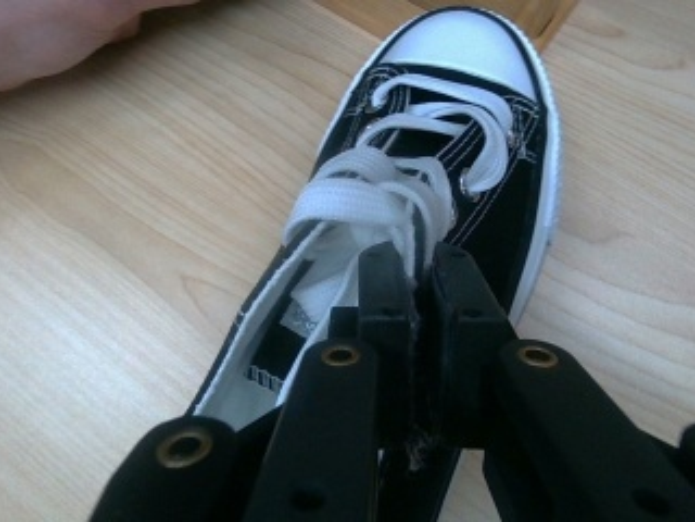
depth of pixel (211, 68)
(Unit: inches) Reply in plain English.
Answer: The camera is separated from pixel (211, 68) by 9.6 inches.
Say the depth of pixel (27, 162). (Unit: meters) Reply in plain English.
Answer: Along the camera's viewing axis, pixel (27, 162) is 0.236 meters out.
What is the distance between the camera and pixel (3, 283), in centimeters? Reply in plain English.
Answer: Pixel (3, 283) appears at a camera distance of 22.0 centimeters.
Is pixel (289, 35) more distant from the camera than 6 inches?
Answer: yes
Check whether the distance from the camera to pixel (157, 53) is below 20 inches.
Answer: yes
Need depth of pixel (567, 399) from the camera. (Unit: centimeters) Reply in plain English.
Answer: Seen from the camera, pixel (567, 399) lies at a depth of 6.1 centimeters.
